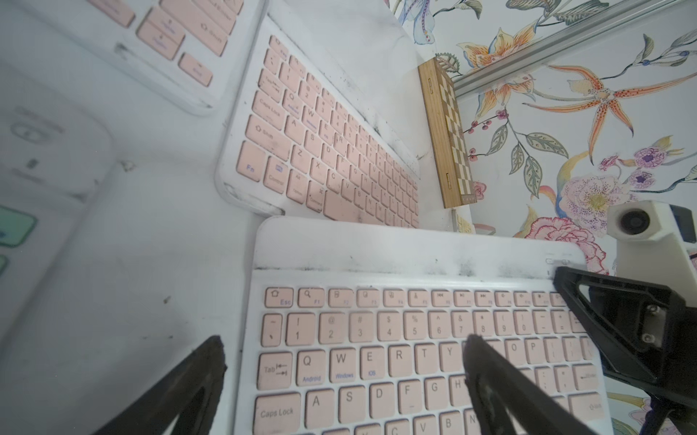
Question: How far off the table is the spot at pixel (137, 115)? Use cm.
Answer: about 0.0 centimeters

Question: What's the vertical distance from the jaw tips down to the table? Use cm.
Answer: about 5.4 centimeters

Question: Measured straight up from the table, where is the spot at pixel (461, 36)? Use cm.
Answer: about 5.7 centimeters

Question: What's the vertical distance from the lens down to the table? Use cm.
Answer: about 12.0 centimeters

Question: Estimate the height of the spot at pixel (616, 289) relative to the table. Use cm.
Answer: about 15.6 centimeters

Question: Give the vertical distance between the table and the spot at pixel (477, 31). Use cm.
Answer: about 8.6 centimeters

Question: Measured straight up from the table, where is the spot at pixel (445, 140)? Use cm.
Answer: about 2.1 centimeters

